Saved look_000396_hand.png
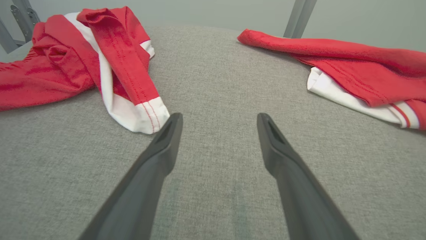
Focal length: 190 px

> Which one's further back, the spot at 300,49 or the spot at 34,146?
The spot at 300,49
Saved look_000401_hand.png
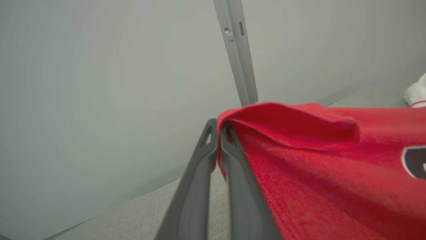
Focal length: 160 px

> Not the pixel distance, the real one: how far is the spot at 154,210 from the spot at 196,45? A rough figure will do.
11 in
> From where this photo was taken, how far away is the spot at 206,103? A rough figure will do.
14 in
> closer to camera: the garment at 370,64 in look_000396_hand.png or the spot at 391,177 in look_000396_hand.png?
The spot at 391,177 in look_000396_hand.png
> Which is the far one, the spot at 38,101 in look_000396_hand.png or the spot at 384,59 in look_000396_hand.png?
The spot at 384,59 in look_000396_hand.png
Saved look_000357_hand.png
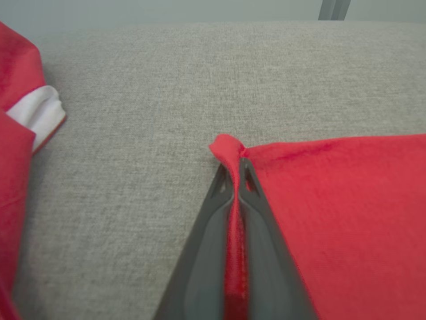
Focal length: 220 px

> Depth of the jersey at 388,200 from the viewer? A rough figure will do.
3 in
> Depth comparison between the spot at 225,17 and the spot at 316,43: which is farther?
The spot at 225,17
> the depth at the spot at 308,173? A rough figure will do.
4 in
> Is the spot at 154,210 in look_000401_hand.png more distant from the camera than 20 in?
No
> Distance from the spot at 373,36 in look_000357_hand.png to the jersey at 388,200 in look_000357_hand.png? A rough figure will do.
6 in
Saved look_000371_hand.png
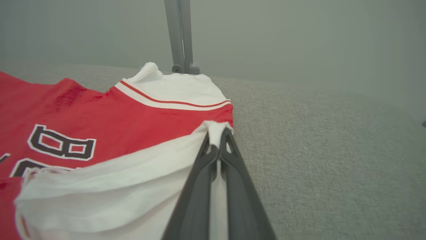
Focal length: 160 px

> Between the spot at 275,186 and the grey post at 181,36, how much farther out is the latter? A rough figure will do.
14 in
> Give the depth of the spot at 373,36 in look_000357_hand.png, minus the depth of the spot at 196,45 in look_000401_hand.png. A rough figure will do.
-6 in
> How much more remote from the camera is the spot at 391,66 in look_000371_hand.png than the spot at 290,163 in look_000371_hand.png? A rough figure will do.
10 in
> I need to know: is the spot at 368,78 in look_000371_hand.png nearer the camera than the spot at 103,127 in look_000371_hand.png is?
No
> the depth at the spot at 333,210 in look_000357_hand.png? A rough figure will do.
3 in
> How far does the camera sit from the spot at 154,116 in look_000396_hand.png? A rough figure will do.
6 in
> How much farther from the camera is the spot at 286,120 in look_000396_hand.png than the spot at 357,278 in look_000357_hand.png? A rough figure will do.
5 in
